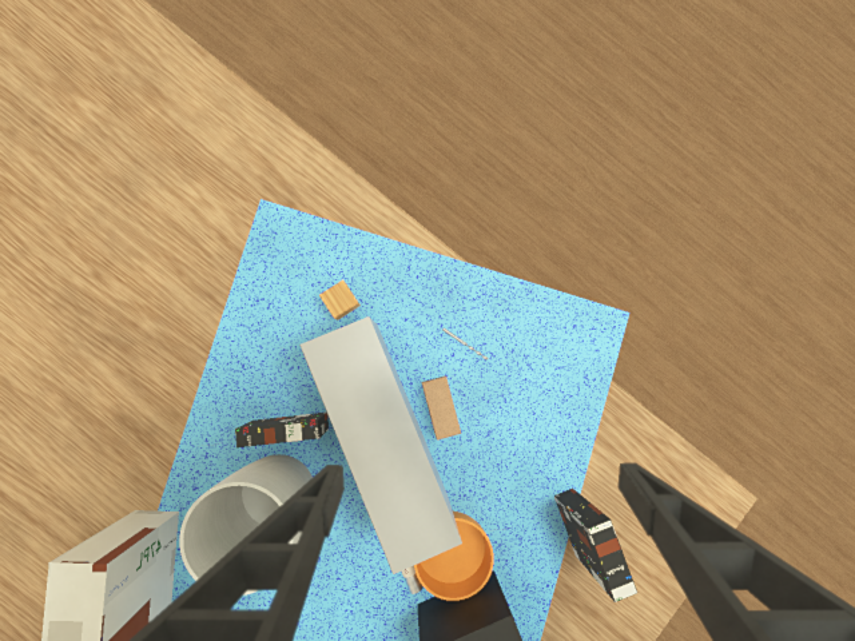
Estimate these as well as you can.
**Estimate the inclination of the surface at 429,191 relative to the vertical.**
About 90°

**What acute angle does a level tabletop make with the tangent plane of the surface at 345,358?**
About 0°

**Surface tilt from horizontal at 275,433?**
About 0°

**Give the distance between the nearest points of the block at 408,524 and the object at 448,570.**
About 1.1 centimeters

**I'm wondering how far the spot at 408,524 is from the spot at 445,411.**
About 13.6 centimeters

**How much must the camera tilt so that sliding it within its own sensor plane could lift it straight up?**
About 86°

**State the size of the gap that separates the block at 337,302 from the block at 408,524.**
About 1.9 centimeters

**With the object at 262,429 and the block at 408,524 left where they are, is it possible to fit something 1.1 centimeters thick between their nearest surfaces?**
Yes

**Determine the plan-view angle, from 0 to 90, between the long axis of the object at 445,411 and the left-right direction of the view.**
About 75°

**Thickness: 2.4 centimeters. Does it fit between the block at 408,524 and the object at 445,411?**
No

